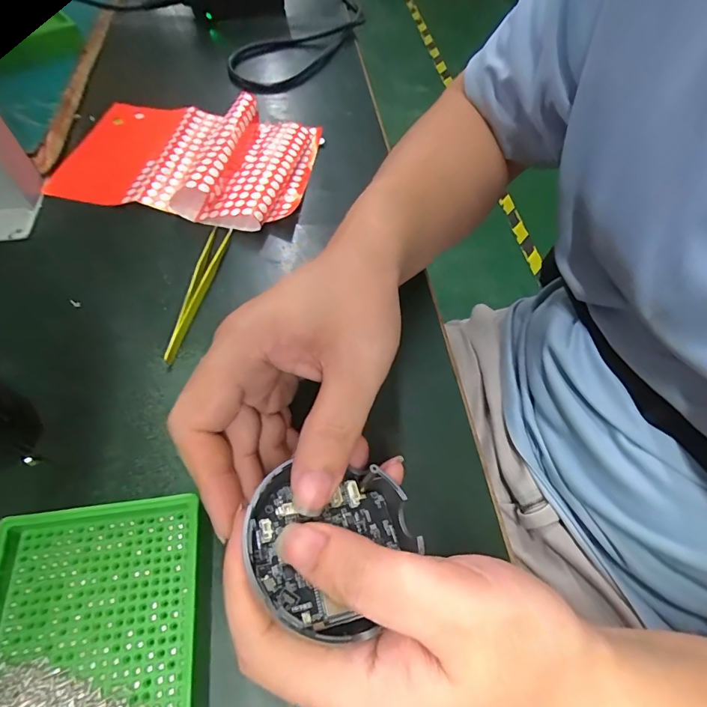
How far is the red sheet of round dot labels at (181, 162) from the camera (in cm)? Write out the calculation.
Edge pixels: (86, 135), (310, 176)
Actual size ≈ 19.5 cm
Size in the image = √((310 − 86)² + (176 − 135)²) = 228 px
Focal length ≈ 420 px
Depth = focal length × actual size / size in the image = 420 × 19.5 / 228 = 35.9 cm
